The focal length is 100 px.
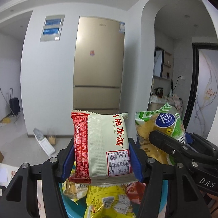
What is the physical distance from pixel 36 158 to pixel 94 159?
1.545 m

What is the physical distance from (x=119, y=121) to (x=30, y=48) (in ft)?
5.879

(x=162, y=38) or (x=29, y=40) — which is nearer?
(x=29, y=40)

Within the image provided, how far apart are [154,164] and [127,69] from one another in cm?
159.1

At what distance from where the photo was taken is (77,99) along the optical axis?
3.414ft

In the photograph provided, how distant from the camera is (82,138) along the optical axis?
102 mm

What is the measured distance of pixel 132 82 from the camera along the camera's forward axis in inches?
54.42

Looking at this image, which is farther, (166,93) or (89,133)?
(166,93)

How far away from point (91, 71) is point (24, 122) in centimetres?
217.4

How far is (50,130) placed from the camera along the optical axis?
5.103 feet

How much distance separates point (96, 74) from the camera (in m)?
1.011

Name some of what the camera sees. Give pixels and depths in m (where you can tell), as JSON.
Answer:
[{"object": "green packet", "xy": [148, 130]}, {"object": "blue bowl", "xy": [75, 211]}, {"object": "gold fridge", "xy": [99, 67], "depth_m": 0.994}, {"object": "arched doorway", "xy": [169, 67], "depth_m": 1.819}]

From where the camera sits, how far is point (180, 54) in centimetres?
160.5

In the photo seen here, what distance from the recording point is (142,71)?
4.033ft

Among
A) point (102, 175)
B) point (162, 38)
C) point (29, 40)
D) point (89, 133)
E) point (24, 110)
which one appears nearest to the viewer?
point (102, 175)

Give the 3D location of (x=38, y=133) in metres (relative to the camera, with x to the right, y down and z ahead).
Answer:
(-1.081, 0.372, 1.285)

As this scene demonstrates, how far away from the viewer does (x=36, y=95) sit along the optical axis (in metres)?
1.313

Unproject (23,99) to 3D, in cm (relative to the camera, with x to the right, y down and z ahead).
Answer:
(-138.6, -17.8, 124.3)
